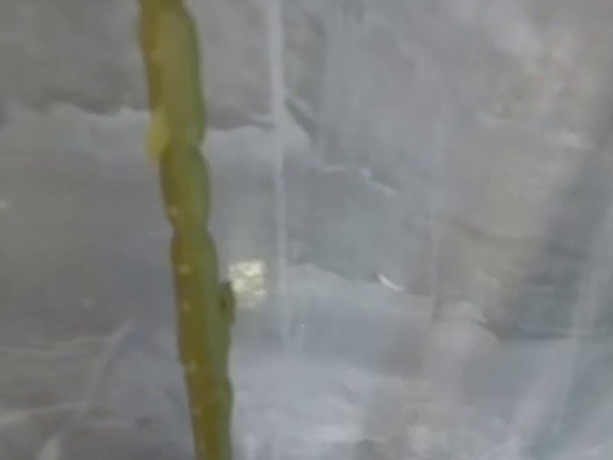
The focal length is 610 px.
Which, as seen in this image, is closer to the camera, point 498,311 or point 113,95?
point 113,95

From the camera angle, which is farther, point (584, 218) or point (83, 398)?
point (584, 218)

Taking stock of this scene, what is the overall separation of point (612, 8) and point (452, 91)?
26 mm

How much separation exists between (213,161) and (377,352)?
0.128 feet

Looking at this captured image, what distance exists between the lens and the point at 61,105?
0.068 metres

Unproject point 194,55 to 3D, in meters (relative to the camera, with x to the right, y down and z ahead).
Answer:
(-0.014, -0.019, 0.073)

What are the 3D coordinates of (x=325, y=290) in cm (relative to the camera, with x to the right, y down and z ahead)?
(0.2, 0.8, 8.8)

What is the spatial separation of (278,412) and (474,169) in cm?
4.4

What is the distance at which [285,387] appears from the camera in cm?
9.0

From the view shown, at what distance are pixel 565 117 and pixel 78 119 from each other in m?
0.069

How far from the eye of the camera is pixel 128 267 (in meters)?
0.076

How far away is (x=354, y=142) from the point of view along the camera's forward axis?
8.4 cm

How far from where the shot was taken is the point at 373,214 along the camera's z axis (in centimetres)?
8.8

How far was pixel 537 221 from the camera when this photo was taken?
0.099 meters

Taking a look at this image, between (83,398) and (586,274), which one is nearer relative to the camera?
(83,398)

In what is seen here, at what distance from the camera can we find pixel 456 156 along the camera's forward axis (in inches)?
3.55

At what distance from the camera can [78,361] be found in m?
0.077

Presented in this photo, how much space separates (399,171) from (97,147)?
0.041m

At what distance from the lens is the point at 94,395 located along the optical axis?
7.9 cm

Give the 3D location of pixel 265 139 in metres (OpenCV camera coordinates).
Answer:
(-0.006, -0.011, 0.079)
